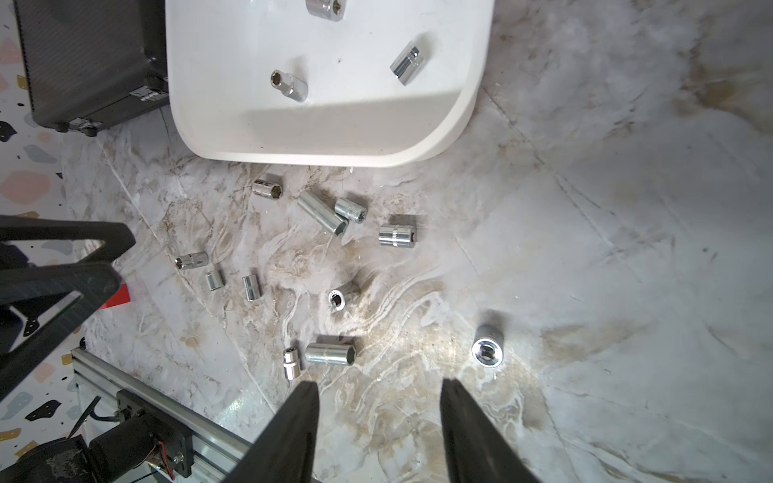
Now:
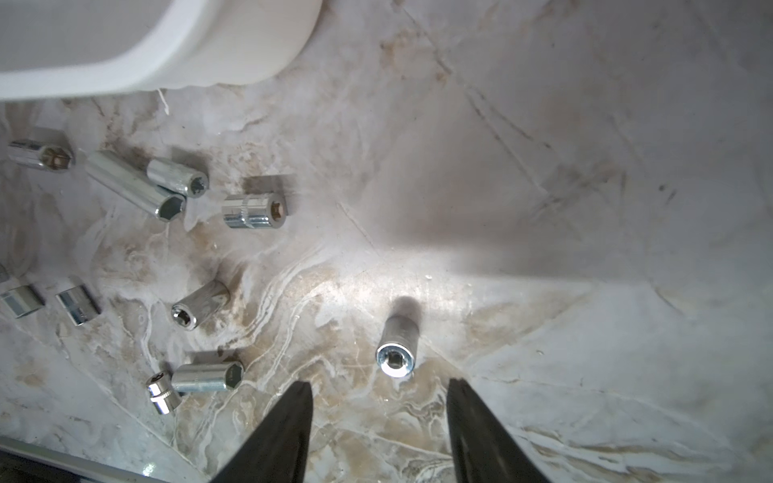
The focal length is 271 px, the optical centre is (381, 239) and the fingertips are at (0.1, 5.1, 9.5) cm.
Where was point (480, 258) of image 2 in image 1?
[558, 287]
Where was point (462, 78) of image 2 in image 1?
[552, 167]
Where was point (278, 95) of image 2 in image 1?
[426, 167]
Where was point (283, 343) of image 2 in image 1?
[392, 336]
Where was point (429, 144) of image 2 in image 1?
[525, 205]
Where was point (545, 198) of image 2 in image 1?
[611, 248]
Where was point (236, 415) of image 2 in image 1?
[338, 394]
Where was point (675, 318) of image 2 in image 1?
[729, 355]
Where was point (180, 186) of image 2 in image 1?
[354, 215]
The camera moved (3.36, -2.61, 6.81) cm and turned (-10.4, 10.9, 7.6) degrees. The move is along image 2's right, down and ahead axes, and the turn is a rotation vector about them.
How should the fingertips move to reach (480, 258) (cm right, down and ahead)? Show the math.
Same point in image 1: (558, 287)
Lens distortion: small, but non-square pixels can throw off triangulation
Depth ≈ 12.6 cm
Right of the camera = (x - centre x) · depth / focal length = (480 - 381) · 12.6 / 271 = 4.6 cm
Down from the camera = (y - centre y) · depth / focal length = (258 - 239) · 12.6 / 271 = 0.9 cm
Offset = (right, down, depth) - fingertips = (4.6, 0.9, 12.6) - (0.1, 5.1, 9.5) = (4.5, -4.2, 3.1) cm
Would closing now pinch that exact spot? no
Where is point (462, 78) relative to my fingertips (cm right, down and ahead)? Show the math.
Same point in image 1: (552, 167)
Lens distortion: small, but non-square pixels can throw off triangulation
Depth ≈ 10.6 cm
Right of the camera ≈ 3.2 cm
Down from the camera ≈ -5.9 cm
Offset = (right, down, depth) - fingertips = (3.2, -5.9, 10.6) - (0.1, 5.1, 9.5) = (3.1, -11.0, 1.1) cm
Would closing now pinch that exact spot? no
